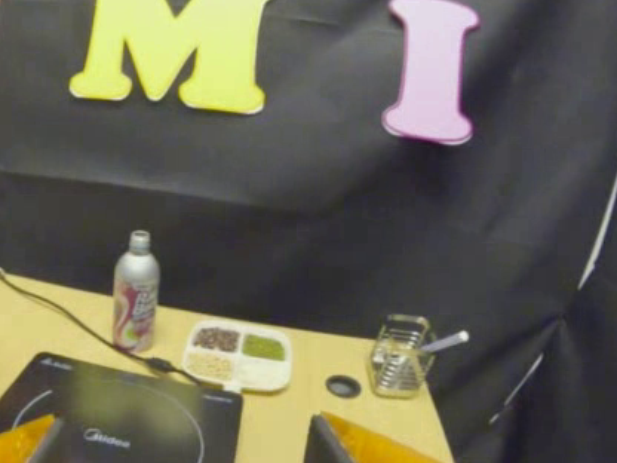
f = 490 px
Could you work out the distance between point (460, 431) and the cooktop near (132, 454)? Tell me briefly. ~85 centimeters
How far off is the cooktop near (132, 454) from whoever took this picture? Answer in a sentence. I'd say 40 centimeters.
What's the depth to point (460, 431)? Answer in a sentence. That's 99 centimeters.
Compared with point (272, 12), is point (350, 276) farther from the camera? yes
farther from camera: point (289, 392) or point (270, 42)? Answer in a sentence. Point (270, 42), it's more distant.
